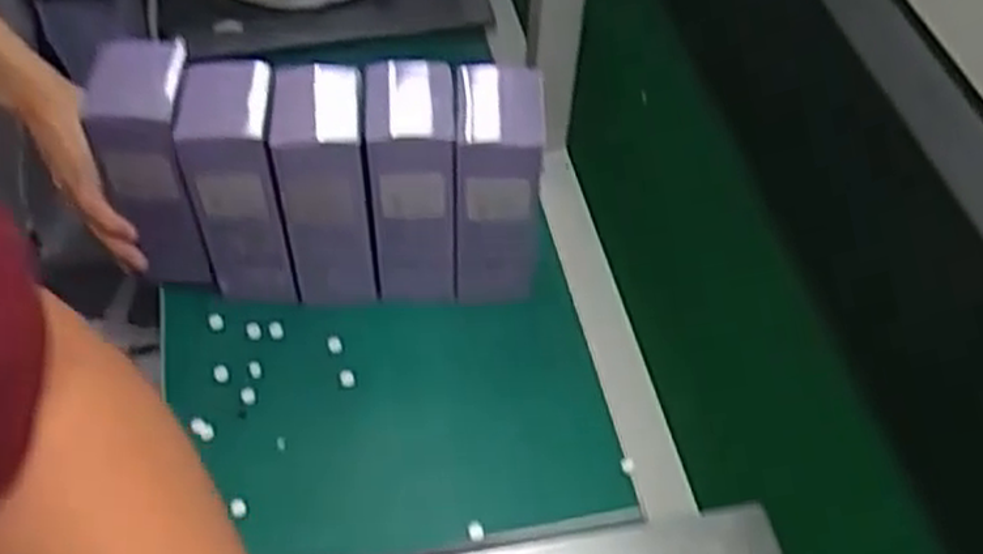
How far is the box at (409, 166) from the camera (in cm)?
80.6
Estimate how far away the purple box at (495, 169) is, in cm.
81.7
